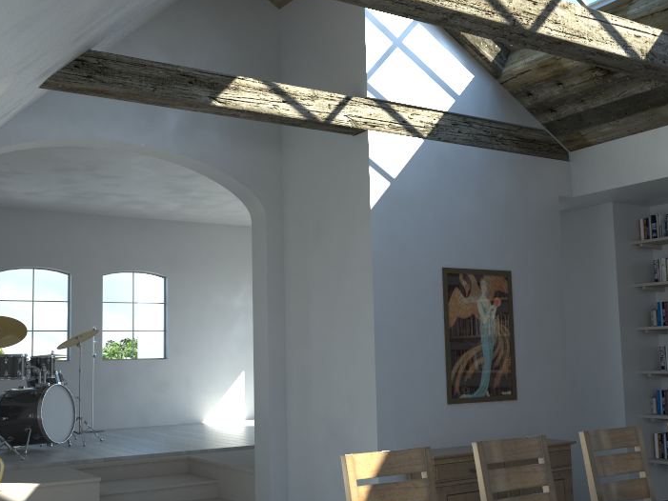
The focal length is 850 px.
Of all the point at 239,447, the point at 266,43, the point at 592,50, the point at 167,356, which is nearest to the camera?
the point at 592,50

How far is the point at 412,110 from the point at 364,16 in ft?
2.60

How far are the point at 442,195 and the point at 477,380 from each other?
4.84 ft

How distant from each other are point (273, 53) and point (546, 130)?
2.48m

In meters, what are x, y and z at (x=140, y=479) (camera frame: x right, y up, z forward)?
(-1.81, -2.14, 7.83)

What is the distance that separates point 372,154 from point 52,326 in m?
6.64

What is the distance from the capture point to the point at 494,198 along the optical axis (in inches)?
274

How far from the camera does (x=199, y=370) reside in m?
12.3

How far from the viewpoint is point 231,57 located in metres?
7.20

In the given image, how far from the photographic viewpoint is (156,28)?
6.84 m

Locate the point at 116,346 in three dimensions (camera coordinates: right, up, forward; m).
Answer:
(-3.03, -1.33, 11.71)

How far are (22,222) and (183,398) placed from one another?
3312 millimetres

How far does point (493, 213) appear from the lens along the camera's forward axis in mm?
6928

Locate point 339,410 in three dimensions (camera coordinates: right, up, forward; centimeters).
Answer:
(4, -123, 643)

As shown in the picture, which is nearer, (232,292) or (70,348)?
(70,348)

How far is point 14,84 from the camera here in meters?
4.05

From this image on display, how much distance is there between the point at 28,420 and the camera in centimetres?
858

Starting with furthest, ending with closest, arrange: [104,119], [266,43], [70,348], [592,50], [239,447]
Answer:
[70,348] → [239,447] → [266,43] → [104,119] → [592,50]

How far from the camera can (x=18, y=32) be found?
272cm

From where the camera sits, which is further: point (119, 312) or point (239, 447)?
point (119, 312)

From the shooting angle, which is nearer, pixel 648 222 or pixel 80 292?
pixel 648 222

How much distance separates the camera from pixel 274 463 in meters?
6.97

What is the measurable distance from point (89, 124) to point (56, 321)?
5.55 meters
